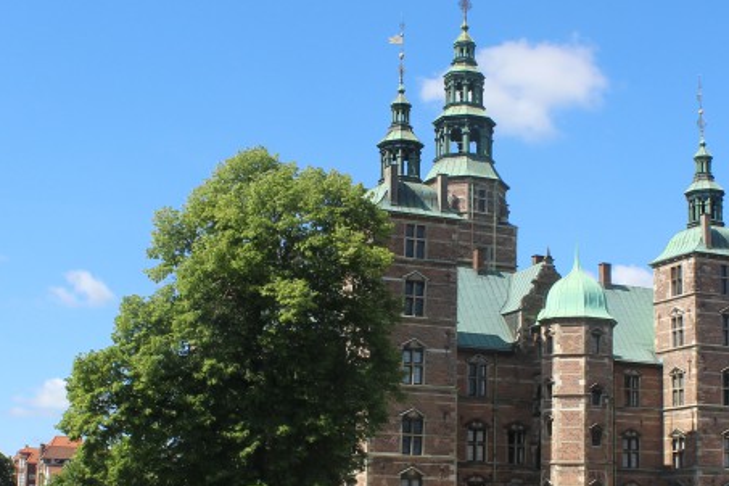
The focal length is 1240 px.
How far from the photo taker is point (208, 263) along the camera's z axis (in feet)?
109

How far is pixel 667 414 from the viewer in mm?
55429

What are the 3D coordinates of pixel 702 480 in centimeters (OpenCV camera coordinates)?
(1457, 1024, 5295)

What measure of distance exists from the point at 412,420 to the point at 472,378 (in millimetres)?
7078

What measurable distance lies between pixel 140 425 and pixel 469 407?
2225 cm

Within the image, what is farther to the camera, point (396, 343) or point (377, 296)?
point (396, 343)

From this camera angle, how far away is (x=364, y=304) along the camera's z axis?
34396 millimetres

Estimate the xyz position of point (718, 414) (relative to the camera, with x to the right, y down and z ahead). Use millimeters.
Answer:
(15493, 7512, 53865)

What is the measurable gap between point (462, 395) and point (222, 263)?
22031mm

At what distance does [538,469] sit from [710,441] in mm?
7631

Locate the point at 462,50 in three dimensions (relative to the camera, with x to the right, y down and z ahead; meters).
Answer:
(5.06, -9.87, 64.19)

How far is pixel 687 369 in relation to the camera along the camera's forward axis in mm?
54227

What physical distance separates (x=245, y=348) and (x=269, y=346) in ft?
2.82

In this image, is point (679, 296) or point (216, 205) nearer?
point (216, 205)

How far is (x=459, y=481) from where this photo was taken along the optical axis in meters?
52.3

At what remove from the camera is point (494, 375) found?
53323 millimetres

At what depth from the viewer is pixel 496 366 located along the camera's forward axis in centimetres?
5356

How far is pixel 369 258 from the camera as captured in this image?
34.3 metres

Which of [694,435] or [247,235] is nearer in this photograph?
[247,235]

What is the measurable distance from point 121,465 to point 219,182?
29.3 ft

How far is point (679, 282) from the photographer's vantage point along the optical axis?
55.7 metres
